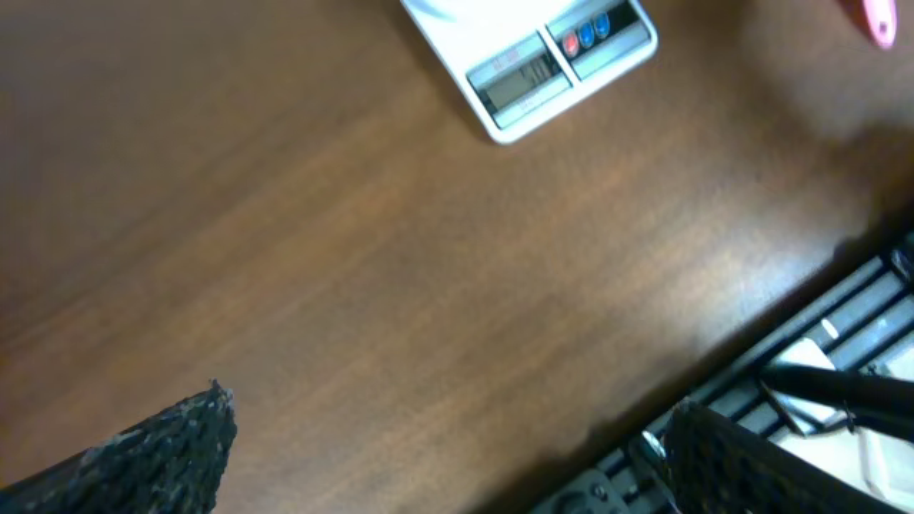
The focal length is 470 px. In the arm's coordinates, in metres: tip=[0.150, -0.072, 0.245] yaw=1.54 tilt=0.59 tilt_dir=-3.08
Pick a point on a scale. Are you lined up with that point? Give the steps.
Scale: pixel (531, 52)
Where the gripper would land: (477, 347)
Gap right in the picture ≈ 0.042 m
Gap up in the picture ≈ 0.226 m
Picture right, in the arm's axes = (cos(yaw), sin(yaw)) = (cos(1.54), sin(1.54)) = (0.031, 1.000)
Picture up, in the arm's axes = (-sin(yaw), cos(yaw)) = (-1.000, 0.031)
Move = gap right · picture right + gap up · picture up = 0.042 · (0.031, 1.000) + 0.226 · (-1.000, 0.031) = (-0.225, 0.049) m
Goal = tip + move = (0.150, -0.072) + (-0.225, 0.049) = (-0.075, -0.023) m
Distance to move = √((-0.225)² + 0.049²) = 0.230 m
Lined up (within 0.02 m)? 0.230 ≥ 0.02, so no
